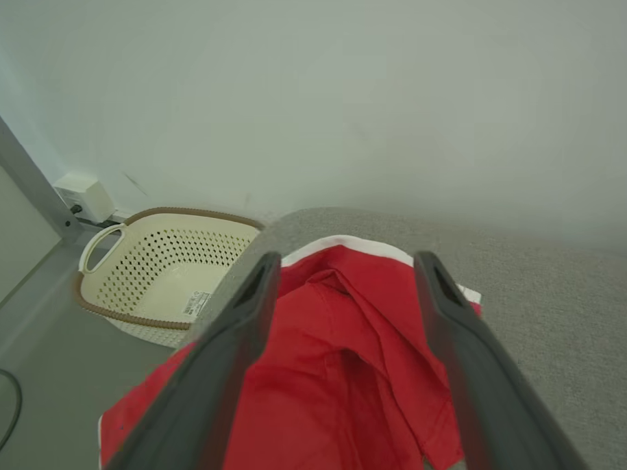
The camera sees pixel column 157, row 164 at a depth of 55.0 centimetres.
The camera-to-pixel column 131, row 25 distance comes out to 40.8 centimetres.
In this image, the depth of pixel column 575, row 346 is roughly 20.7 centimetres.
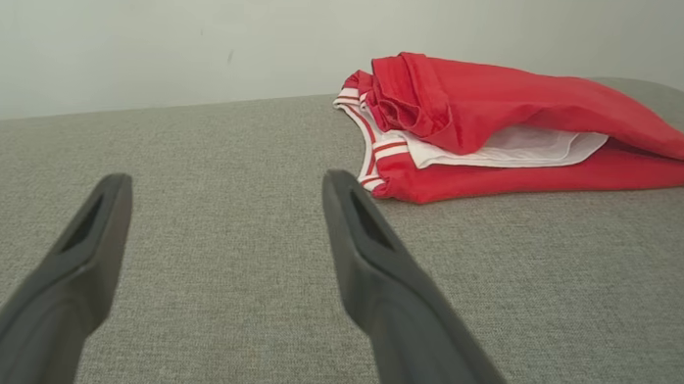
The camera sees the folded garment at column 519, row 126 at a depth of 33.8 centimetres.
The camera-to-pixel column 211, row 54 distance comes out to 58.1 centimetres.
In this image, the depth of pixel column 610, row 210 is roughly 31.6 centimetres.
